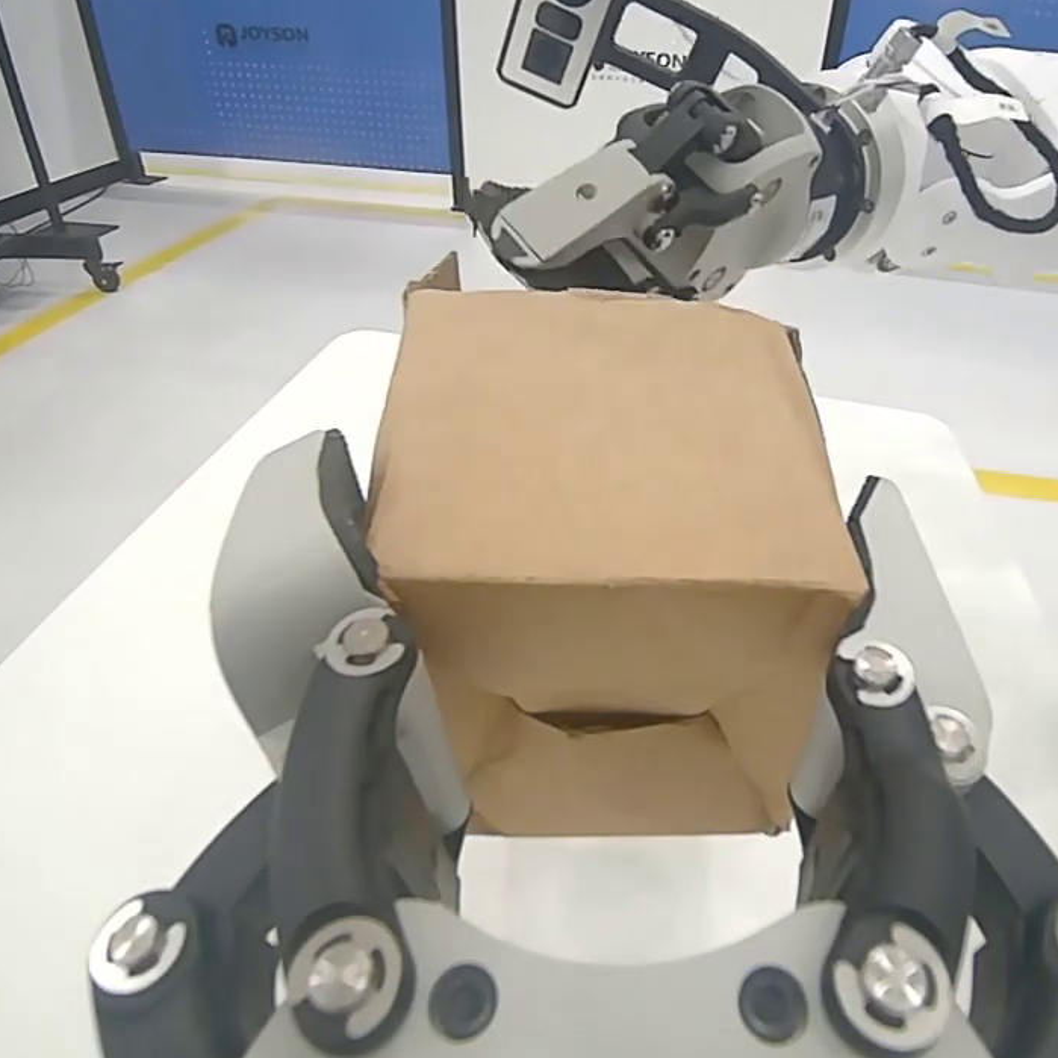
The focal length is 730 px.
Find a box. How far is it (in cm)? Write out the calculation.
Pixel: (606, 532)
Edges: (369, 529), (850, 609)
Size in the image = √((850 − 369)² + (609 − 529)²) = 488 px
Real size ≈ 6.4 cm
Depth = focal length × real size ÷ size in the image = 730 × 6.4 ÷ 488 = 9.6 cm
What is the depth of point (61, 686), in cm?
35.7
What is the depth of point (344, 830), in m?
0.069
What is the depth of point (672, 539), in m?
0.097
